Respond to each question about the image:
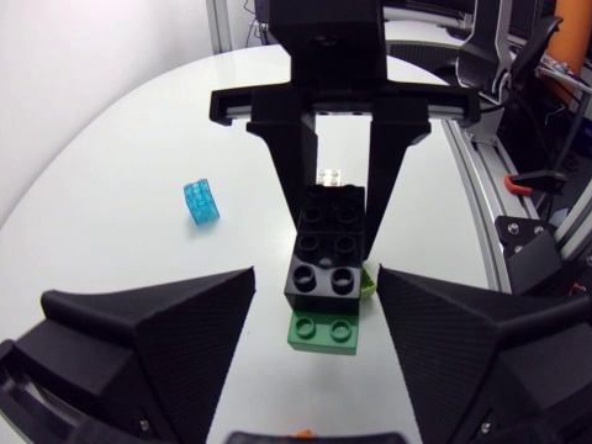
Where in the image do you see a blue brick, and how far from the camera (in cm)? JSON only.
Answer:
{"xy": [200, 201], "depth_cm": 30.9}

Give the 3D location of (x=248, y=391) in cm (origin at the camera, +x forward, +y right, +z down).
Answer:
(20.5, -4.2, 14.4)

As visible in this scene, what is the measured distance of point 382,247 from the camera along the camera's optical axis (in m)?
0.290

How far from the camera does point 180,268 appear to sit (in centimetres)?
29.0

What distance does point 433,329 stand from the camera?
6.6 cm

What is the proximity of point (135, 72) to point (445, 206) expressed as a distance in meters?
0.977

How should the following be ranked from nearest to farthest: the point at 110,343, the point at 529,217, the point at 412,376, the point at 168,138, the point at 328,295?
the point at 110,343 → the point at 412,376 → the point at 328,295 → the point at 529,217 → the point at 168,138

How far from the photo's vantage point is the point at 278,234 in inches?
12.28

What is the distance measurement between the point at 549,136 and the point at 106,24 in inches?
85.63

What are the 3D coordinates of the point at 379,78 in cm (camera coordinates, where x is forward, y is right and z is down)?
(12.5, 4.2, -7.3)

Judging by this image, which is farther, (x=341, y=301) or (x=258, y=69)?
(x=258, y=69)

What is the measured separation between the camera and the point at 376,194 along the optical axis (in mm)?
140

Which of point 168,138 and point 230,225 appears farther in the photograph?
point 168,138

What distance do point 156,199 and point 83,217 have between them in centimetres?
14.4

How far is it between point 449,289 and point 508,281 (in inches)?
8.15

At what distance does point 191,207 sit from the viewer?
1.011 ft

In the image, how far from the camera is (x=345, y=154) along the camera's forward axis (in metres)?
0.398

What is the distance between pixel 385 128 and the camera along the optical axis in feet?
0.412
